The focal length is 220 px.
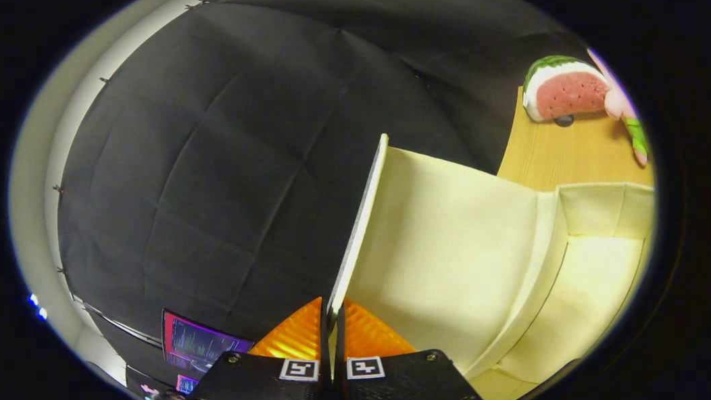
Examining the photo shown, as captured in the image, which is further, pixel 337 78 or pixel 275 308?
pixel 275 308

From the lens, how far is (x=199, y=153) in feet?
1.65

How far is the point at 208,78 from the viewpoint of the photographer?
45.9 cm

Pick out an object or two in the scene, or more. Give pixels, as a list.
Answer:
- open box (599, 209)
- wooden table (564, 155)
- watermelon plush (564, 90)

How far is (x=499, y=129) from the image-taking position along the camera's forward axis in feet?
2.24

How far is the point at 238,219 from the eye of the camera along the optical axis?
0.57 m

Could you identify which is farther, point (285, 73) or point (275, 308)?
point (275, 308)

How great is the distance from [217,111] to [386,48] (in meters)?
0.61

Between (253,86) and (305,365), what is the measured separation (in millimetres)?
704

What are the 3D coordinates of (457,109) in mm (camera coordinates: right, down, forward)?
(398, -403, 727)

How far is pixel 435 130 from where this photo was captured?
2.423ft

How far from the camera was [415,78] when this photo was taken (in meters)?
0.67

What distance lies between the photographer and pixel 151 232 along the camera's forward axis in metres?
0.47

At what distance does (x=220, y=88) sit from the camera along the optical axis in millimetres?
484

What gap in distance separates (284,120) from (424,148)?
18.65 inches

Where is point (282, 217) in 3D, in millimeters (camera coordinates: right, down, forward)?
(-211, 59, 619)

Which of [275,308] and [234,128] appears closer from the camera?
[234,128]

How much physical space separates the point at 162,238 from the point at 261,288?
384 mm
